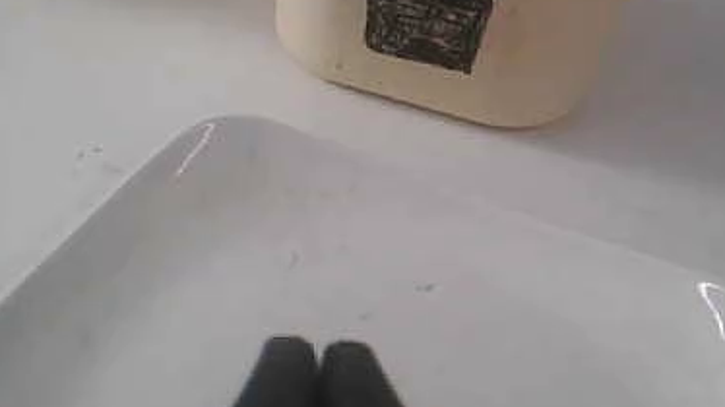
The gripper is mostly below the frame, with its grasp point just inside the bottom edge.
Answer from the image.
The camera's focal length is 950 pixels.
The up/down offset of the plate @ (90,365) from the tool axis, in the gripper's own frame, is 11 centimetres down.
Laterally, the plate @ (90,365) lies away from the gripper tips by 8 centimetres left.
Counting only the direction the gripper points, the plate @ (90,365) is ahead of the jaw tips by 18 centimetres.
